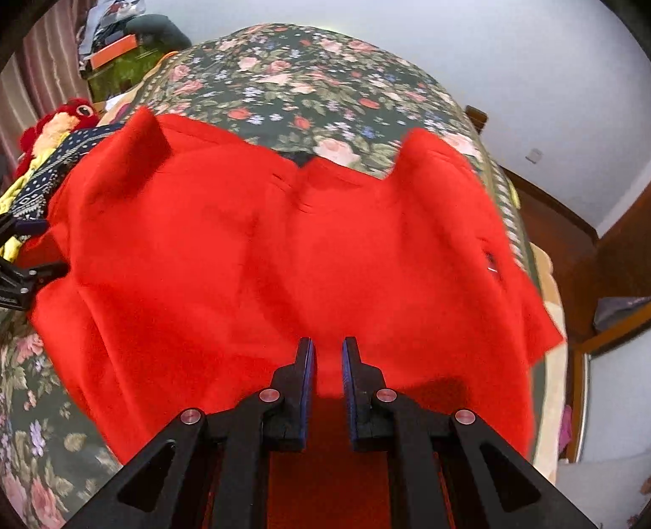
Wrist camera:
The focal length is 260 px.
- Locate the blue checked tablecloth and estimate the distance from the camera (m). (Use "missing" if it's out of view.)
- missing
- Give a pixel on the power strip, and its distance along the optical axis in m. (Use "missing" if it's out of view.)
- missing
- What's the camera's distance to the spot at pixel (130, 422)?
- Somewhere near 0.073 metres.
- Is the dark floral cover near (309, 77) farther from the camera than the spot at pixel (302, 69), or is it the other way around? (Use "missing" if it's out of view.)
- The spot at pixel (302, 69) is further away.
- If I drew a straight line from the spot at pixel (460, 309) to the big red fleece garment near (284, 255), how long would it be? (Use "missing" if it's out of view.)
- Estimated: 0.093 metres.
